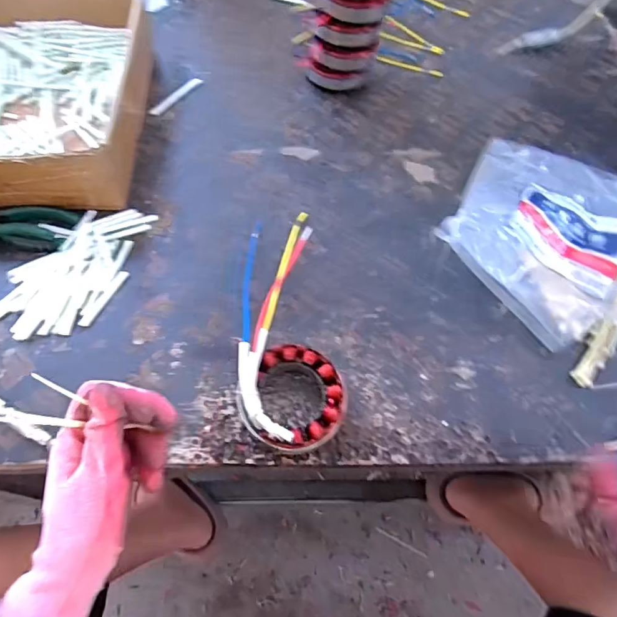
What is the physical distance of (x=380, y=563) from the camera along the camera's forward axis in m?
0.865

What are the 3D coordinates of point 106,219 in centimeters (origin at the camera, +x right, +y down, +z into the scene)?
(-21.7, -9.6, 47.6)

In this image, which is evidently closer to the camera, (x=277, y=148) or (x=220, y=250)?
(x=220, y=250)

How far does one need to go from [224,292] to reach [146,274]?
3.24 inches

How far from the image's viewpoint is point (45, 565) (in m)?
0.281

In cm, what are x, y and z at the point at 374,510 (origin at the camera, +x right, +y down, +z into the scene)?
(11.6, 36.9, 90.8)

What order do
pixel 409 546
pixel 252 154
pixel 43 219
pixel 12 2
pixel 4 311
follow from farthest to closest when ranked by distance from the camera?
pixel 409 546
pixel 12 2
pixel 252 154
pixel 43 219
pixel 4 311

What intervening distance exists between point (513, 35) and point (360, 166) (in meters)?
0.365

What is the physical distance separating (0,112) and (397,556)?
3.031 ft

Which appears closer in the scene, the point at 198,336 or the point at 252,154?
the point at 198,336

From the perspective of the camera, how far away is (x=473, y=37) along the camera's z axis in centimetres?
69.2

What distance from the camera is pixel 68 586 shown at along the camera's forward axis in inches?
10.94

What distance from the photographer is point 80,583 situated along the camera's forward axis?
281mm

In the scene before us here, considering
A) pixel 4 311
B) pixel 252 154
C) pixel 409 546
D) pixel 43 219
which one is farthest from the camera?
pixel 409 546

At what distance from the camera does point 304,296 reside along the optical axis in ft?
1.534

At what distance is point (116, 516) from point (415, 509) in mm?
727

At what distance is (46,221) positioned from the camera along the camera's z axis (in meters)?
0.468

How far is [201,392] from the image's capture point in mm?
412

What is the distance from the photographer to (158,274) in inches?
18.14

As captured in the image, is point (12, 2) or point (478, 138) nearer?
point (478, 138)

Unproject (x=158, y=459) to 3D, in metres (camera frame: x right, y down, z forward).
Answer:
(-0.105, 0.103, 0.324)

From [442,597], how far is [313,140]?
2.578ft

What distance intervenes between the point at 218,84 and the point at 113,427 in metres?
0.486
